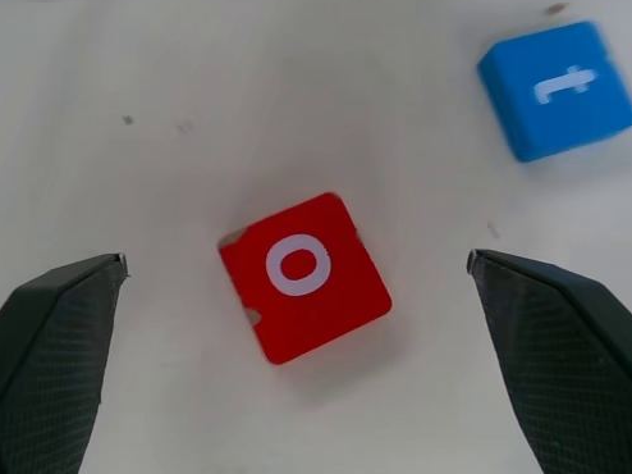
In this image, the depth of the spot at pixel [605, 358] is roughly 6.7 cm.
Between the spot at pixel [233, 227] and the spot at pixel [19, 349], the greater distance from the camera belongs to the spot at pixel [233, 227].
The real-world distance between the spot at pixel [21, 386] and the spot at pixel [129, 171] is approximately 9.4 cm.
